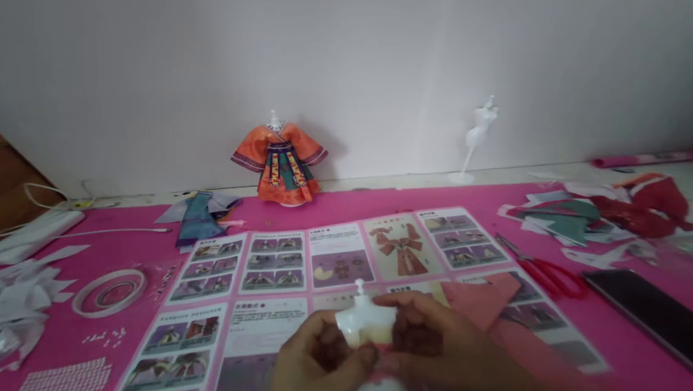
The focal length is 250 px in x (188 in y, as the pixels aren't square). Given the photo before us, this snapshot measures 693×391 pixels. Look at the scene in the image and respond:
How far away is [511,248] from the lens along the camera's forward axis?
44.9 cm

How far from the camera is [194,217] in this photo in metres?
0.500

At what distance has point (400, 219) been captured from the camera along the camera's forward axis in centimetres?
48.1

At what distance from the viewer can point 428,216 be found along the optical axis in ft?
1.579

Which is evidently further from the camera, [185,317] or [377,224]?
[377,224]

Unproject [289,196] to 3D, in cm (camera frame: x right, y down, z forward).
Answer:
(-12.1, 0.2, 52.5)

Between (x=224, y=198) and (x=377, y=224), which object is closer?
(x=377, y=224)

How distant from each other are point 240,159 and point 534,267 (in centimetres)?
54.6

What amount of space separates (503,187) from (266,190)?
556 millimetres

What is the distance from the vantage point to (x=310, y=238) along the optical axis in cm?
46.7

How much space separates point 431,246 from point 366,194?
229mm

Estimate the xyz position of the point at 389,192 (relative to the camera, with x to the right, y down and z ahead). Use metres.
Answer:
(0.102, -0.010, 0.612)

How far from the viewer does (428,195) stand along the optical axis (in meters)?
0.600

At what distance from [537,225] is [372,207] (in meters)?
0.306

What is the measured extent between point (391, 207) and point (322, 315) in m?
0.346

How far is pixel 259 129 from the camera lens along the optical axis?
442mm

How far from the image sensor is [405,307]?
268 mm

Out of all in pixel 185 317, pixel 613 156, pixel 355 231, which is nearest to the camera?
pixel 185 317

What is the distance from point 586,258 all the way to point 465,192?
0.248 metres

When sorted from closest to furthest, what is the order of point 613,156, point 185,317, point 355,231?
point 185,317, point 355,231, point 613,156

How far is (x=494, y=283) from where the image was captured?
37.4cm

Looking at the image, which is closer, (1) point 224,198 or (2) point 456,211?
(2) point 456,211

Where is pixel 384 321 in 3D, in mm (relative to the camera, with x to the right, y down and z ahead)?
(33, 148, 245)
